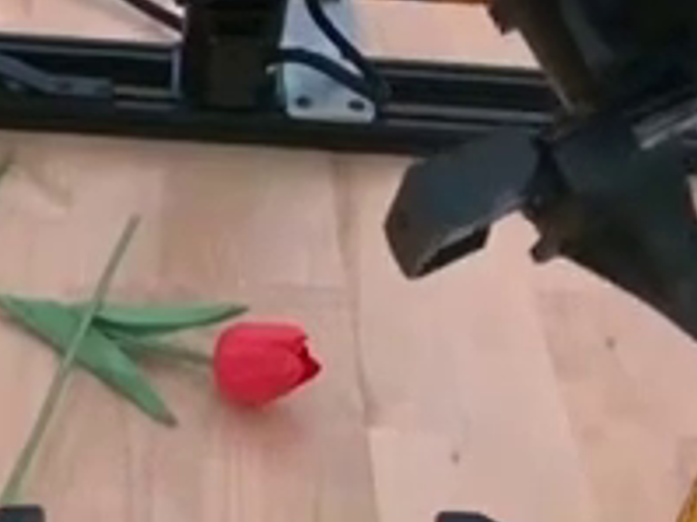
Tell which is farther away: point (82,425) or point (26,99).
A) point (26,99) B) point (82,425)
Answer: A)
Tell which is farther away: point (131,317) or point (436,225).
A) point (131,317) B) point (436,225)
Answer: A)
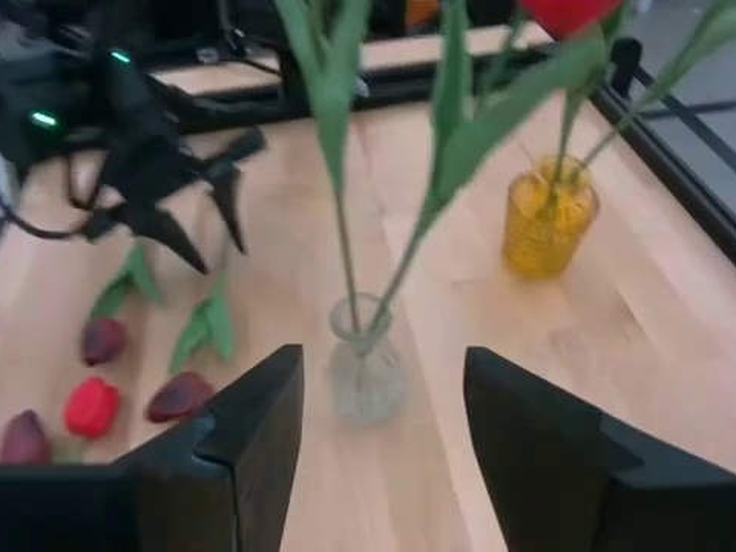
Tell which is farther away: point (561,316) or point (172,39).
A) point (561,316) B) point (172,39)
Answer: B)
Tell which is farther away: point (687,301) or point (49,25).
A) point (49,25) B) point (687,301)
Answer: B)
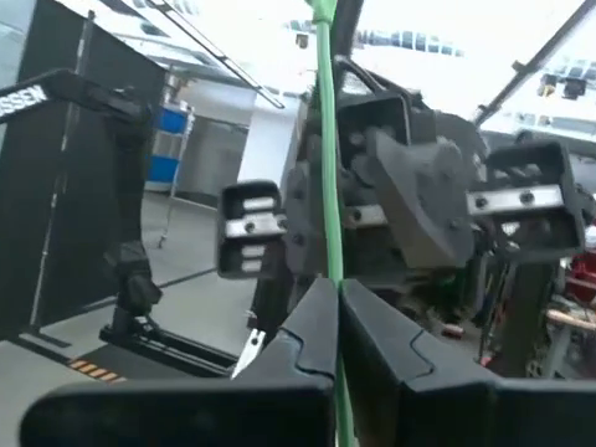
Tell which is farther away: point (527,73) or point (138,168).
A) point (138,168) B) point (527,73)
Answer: B)
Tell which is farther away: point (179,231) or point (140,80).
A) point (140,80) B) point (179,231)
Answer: B)
